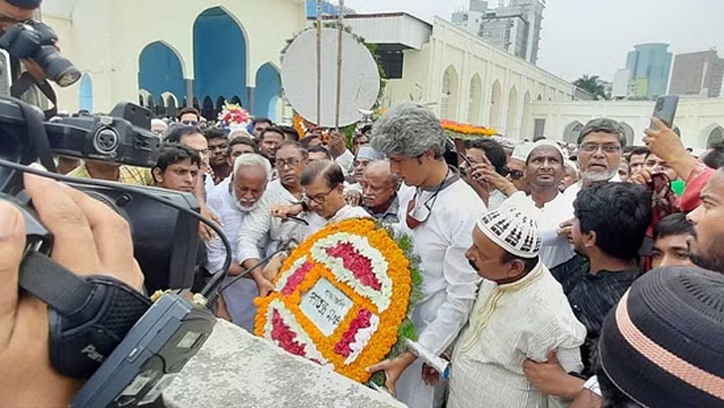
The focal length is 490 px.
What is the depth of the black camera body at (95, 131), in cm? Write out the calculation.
Opposite edges: (44, 124), (161, 140)
Real size ≈ 23.1 cm
Apparent size = sqrt((161 - 44)^2 + (140 - 124)^2) = 118 px
Depth = focal length * real size / apparent size = 490 * 23.1 / 118 = 95.9 cm
